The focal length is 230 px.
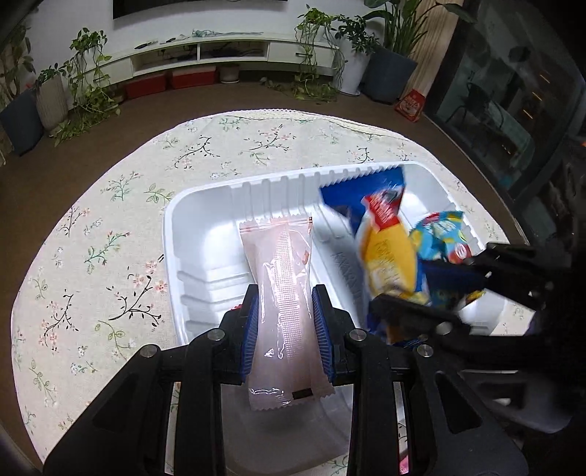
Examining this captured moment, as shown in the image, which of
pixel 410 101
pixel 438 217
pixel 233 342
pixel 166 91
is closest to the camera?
pixel 233 342

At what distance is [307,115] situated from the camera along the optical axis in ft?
0.917

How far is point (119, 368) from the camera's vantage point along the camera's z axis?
0.098 metres

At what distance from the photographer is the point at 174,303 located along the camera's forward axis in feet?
0.344

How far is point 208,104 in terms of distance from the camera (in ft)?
3.891

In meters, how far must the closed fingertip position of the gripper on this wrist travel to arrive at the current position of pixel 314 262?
0.042

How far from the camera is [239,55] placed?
48.85 inches

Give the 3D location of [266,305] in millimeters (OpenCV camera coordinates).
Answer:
(-10, 35, 107)

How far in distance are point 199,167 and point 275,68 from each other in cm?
174.1

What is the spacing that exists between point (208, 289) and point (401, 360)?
120mm

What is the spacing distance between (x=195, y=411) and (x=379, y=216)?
0.416ft

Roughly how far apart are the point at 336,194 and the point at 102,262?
186 millimetres

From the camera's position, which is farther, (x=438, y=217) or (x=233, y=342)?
(x=438, y=217)

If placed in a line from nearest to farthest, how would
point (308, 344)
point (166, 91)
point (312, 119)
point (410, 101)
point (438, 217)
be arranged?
point (308, 344), point (438, 217), point (312, 119), point (166, 91), point (410, 101)

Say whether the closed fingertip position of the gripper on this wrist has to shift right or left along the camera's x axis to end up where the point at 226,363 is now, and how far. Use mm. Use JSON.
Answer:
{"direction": "left", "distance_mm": 20}

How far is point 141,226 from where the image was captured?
159mm

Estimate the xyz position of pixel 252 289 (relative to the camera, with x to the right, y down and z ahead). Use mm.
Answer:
(-17, 27, 110)

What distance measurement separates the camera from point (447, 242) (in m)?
0.140

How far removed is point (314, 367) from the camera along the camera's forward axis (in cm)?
9.8

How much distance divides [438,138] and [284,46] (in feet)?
5.040

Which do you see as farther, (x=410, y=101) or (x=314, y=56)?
(x=410, y=101)

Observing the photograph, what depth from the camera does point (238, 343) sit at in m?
0.075

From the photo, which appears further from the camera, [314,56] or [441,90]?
[441,90]

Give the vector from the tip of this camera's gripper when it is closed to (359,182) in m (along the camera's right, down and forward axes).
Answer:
(0.047, -0.069, 0.007)

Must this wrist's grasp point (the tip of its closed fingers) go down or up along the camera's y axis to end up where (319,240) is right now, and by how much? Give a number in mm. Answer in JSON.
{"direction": "up", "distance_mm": 31}

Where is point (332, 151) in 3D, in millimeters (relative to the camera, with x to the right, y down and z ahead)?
(53, -95, 244)

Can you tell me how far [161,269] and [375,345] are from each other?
144 mm
